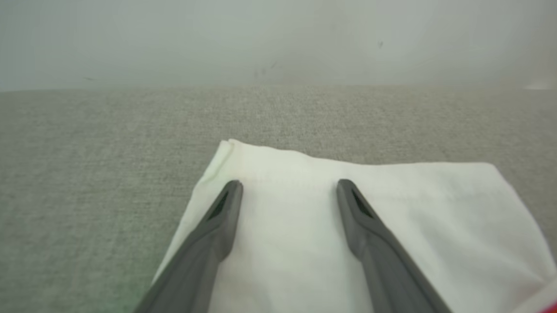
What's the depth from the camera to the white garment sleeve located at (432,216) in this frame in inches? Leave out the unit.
3.8
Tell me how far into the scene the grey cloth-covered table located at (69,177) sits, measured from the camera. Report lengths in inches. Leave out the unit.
4.1
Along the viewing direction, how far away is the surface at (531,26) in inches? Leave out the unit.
15.1
